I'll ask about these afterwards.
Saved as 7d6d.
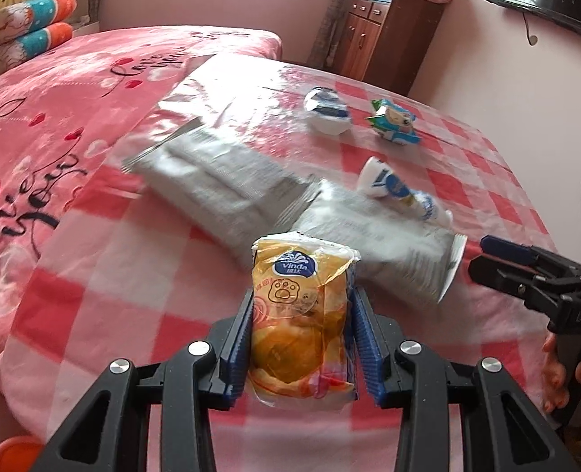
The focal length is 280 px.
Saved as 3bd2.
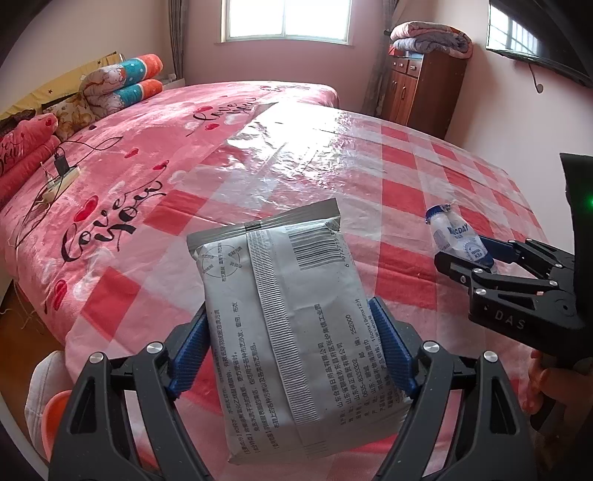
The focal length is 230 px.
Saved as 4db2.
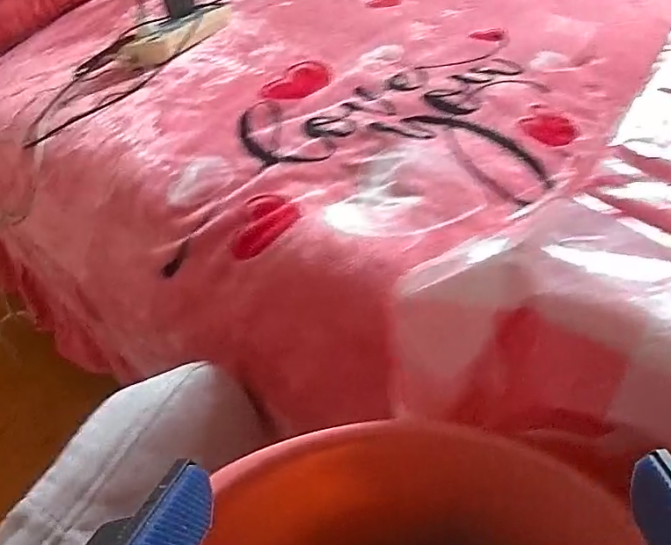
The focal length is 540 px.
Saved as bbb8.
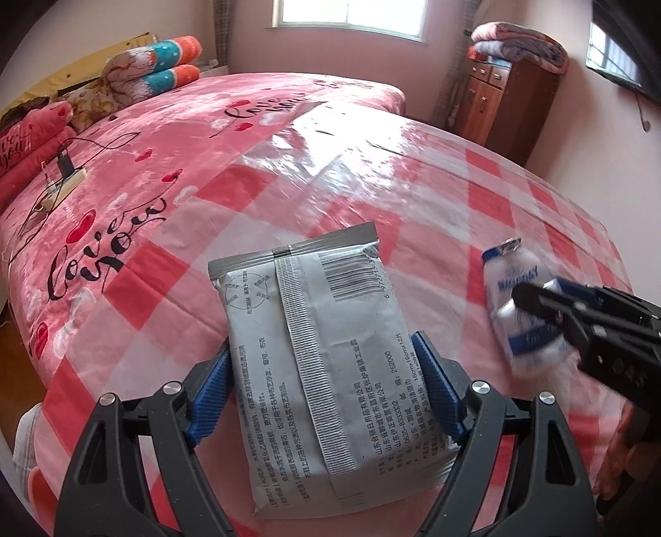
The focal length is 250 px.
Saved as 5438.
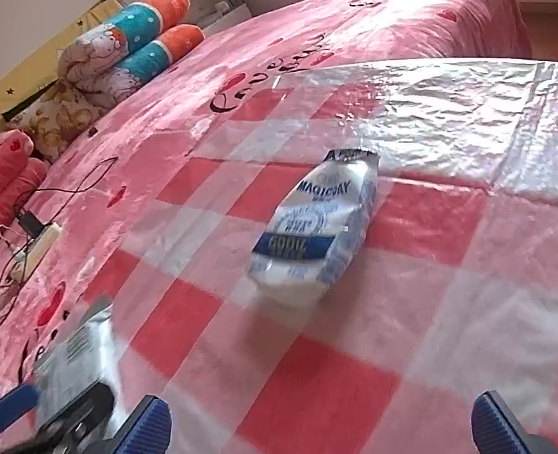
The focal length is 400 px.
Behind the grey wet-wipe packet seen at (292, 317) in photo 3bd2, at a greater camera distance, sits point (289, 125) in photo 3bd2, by 10.0 inches.
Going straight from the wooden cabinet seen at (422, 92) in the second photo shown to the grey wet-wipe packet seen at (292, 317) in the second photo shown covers 62.1 inches.
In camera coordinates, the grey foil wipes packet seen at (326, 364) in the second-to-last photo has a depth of 3.7 inches.
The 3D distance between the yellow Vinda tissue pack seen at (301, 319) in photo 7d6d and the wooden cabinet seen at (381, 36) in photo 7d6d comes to 62.1 inches.
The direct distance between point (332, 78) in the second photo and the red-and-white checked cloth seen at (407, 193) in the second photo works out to 95.0 inches.
